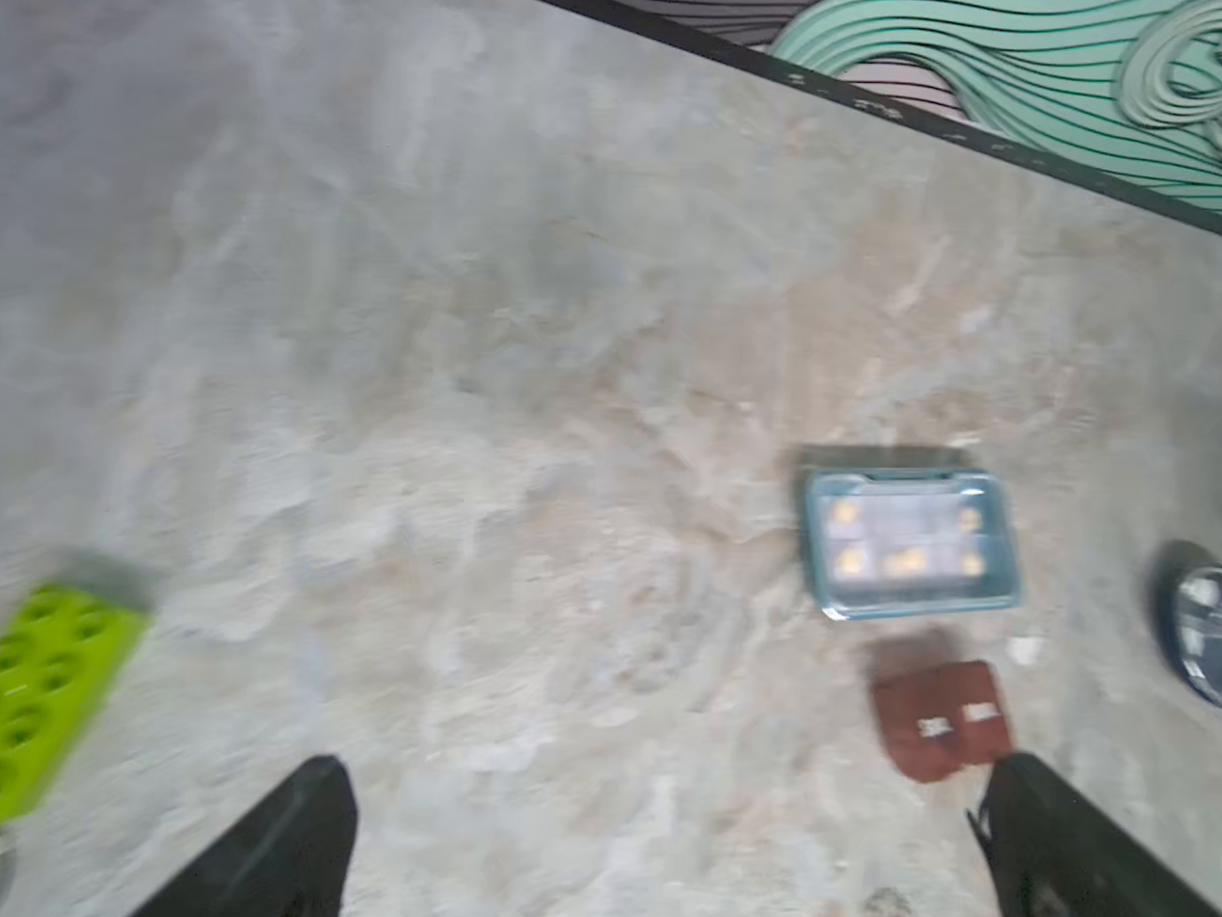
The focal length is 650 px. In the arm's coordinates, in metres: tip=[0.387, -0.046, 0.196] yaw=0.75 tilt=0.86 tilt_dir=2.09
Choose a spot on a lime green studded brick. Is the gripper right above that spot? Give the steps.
Lime green studded brick: pixel (20, 700)
Where the gripper would land: (549, 704)
Error right in the picture ≈ -0.178 m
Error up in the picture ≈ 0.005 m
Picture right, in the arm's axes = (cos(yaw), sin(yaw)) = (cos(0.75), sin(0.75)) = (0.732, 0.682)
Picture up, in the arm's axes = (-sin(yaw), cos(yaw)) = (-0.682, 0.732)
Move = error right * picture right + error up * picture up = -0.178 * (0.732, 0.682) + 0.005 * (-0.682, 0.732) = (-0.134, -0.118) m
New position = tip + move = (0.387, -0.046) + (-0.134, -0.118) = (0.253, -0.164) m
Distance to move = sqrt((-0.134)^2 + (-0.118)^2) = 0.179 m
Lined up (within 0.02 m)? 0.179 >= 0.02, so no
